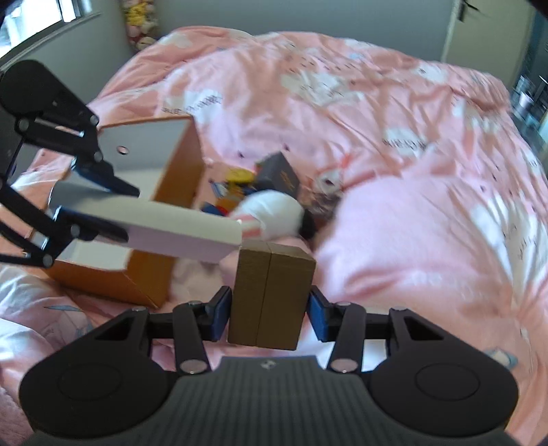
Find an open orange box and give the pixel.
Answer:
(171,199)

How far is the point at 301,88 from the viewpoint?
1.971ft

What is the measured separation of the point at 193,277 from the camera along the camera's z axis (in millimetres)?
359

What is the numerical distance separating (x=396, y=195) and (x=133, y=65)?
953 millimetres

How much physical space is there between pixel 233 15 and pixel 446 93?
67.22 inches

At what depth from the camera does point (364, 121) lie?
0.534 m

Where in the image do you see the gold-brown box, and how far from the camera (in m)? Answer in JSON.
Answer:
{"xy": [268, 298], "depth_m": 0.116}

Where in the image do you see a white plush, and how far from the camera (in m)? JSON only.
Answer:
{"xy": [271, 214], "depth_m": 0.306}

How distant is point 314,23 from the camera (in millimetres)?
1442

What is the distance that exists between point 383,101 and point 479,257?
1.762 feet

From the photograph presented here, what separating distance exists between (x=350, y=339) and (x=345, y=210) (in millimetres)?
284

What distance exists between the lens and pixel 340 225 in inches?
12.45

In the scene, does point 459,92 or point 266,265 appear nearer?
point 266,265

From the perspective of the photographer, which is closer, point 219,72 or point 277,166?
point 277,166

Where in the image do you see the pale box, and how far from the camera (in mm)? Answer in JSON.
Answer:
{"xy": [154, 226], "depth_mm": 184}

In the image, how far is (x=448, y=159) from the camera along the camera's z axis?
0.435m

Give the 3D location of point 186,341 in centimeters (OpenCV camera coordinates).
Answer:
(-2.4, 3.3, 6.8)

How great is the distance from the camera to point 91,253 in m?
0.368

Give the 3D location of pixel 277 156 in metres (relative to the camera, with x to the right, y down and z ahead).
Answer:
(0.012, -0.117, 0.400)

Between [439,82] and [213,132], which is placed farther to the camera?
[439,82]

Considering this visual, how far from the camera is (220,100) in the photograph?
1.723 ft
